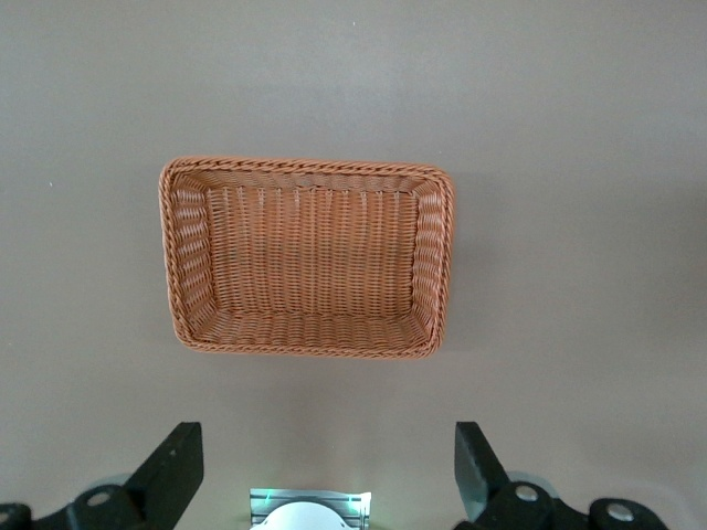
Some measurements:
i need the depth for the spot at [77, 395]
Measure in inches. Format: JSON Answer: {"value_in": 24.5}
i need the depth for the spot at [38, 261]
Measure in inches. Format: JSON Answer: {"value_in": 22.4}
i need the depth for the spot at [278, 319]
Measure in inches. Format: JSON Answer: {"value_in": 22.7}
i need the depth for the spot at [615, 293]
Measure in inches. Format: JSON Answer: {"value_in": 22.7}
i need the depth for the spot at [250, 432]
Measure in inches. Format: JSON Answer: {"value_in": 25.1}
